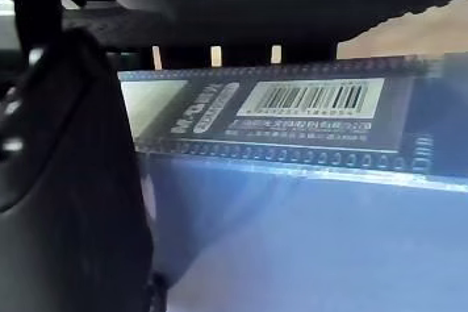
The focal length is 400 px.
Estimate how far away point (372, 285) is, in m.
0.08
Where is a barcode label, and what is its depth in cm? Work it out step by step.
Location: (337, 96)
Endpoints: (247, 98), (379, 98)
Size in the image = 379 - 247 = 132 px
Actual size ~ 2.6 cm
Depth = focal length * actual size / size in the image = 400 * 2.6 / 132 = 7.9 cm
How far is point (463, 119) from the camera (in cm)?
6.5
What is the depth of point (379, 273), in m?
0.07
